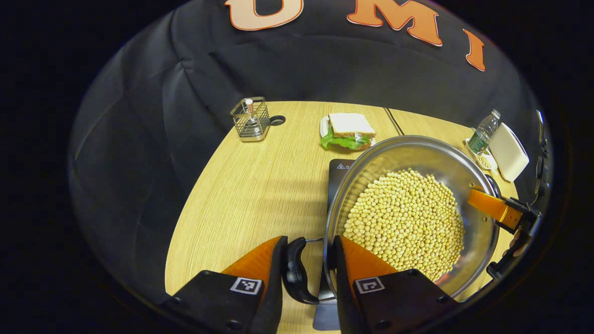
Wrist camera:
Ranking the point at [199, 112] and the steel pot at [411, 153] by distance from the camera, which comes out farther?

point at [199, 112]

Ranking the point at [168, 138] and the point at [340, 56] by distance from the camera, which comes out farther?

point at [168, 138]

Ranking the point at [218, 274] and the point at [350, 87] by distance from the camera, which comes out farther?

point at [350, 87]

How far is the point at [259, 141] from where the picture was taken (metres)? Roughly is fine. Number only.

0.48

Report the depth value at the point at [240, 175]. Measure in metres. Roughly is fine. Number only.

0.43

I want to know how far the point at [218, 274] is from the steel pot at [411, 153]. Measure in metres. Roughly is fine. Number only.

0.29

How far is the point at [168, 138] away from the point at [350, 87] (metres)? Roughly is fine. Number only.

0.71

